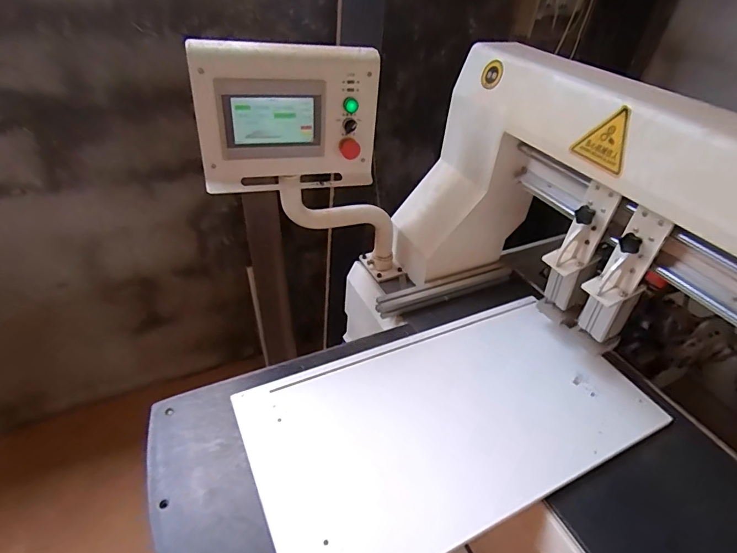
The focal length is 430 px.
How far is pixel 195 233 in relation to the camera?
56.86 inches

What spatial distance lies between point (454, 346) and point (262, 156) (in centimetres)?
59.9

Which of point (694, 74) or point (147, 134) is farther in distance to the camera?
point (694, 74)

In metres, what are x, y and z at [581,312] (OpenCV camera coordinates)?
(0.456, 0.077, 0.918)

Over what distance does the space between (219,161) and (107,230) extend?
28.55 inches

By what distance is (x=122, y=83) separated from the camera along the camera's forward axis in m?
1.082

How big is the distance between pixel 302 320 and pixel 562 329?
109.6cm

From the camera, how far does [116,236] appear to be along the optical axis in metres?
1.363

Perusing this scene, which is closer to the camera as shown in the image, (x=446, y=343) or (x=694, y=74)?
(x=446, y=343)

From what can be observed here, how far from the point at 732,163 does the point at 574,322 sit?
0.450m

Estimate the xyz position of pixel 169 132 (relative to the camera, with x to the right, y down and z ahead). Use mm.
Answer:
(-566, -409, 1219)

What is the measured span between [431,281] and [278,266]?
0.658 metres

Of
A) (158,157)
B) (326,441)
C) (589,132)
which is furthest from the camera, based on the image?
(158,157)

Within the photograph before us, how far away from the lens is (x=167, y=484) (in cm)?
70.0

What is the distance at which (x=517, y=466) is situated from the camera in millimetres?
900

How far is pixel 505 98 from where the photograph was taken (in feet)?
3.015

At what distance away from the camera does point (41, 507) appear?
4.857 ft

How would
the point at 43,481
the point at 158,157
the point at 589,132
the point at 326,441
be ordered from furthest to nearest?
the point at 43,481
the point at 158,157
the point at 326,441
the point at 589,132

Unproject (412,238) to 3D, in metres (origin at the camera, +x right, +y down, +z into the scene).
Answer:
(0.119, -0.101, 1.144)

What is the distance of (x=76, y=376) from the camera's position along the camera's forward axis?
1617 mm

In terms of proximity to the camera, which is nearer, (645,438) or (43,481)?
(645,438)

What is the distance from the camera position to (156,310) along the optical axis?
1.594m

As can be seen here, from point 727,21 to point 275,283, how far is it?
1633mm
